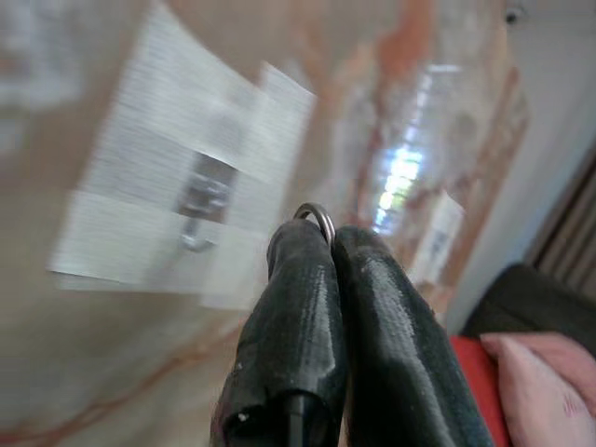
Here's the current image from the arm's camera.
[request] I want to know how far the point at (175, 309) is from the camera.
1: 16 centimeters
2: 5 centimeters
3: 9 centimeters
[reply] 1
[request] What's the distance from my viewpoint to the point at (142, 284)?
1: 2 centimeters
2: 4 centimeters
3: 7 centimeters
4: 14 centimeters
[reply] 4
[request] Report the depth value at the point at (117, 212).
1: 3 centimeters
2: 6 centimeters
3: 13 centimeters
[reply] 3
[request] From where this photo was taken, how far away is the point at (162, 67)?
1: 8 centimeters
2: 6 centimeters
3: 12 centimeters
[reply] 3
